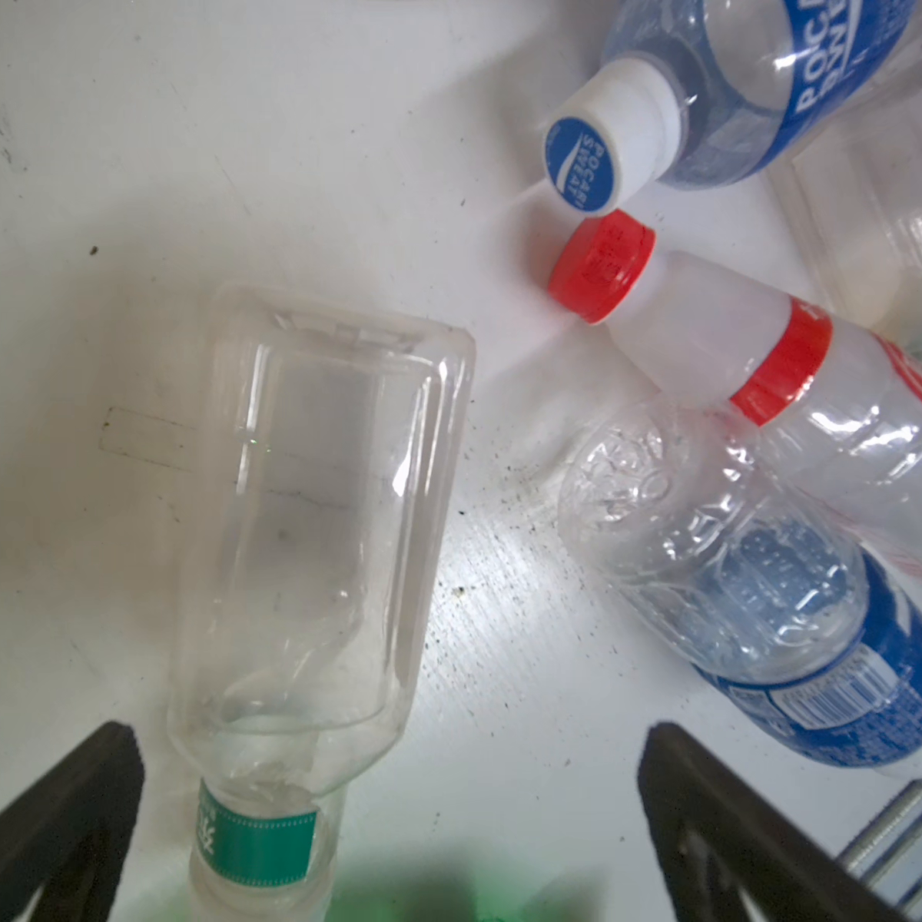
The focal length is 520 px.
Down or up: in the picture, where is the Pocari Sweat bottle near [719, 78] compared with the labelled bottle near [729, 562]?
up
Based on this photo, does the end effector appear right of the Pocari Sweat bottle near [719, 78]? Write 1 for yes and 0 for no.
0
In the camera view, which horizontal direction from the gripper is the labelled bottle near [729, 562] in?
right
